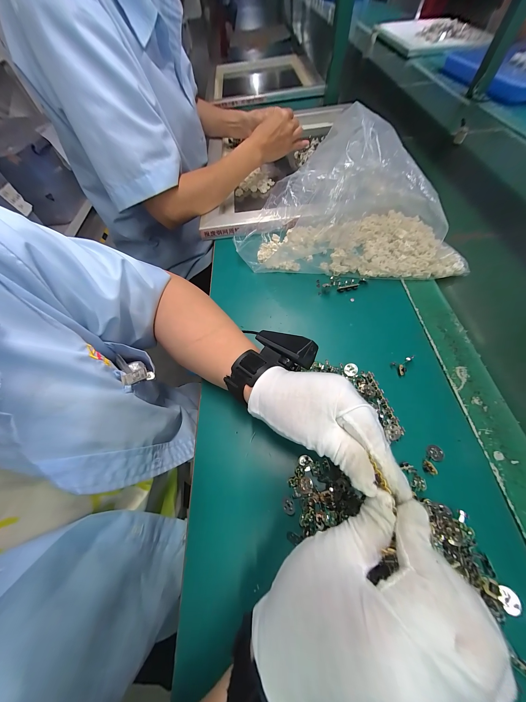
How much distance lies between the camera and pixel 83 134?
0.328m

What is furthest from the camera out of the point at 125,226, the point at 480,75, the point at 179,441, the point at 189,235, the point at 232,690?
the point at 480,75

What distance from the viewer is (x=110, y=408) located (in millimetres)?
193

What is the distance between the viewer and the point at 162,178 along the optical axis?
358 mm

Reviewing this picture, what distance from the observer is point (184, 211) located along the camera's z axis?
40.4cm

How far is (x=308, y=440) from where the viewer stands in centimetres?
16.8

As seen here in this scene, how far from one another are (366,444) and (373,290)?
26.7cm

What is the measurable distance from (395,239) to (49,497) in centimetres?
52.4

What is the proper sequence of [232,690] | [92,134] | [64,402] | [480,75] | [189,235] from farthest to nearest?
[480,75] > [189,235] > [92,134] > [64,402] > [232,690]

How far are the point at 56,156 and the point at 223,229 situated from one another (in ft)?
6.195

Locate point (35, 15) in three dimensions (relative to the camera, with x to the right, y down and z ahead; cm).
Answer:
(-26.4, -38.9, 25.9)

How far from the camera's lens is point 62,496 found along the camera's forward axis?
162mm

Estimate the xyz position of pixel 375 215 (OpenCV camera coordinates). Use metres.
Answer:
(0.204, -0.245, 0.404)

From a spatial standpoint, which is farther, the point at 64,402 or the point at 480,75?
the point at 480,75

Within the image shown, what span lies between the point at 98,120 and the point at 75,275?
0.916ft

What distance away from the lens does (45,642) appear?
0.127 meters

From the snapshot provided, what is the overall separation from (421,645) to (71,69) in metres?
0.599

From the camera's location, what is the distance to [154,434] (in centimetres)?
23.6

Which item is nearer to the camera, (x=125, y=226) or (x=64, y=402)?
(x=64, y=402)

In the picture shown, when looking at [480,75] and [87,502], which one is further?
[480,75]

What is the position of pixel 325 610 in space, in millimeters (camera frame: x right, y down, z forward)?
(31, 129, 111)

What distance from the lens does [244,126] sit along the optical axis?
20.98 inches

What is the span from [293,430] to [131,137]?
1.515 feet
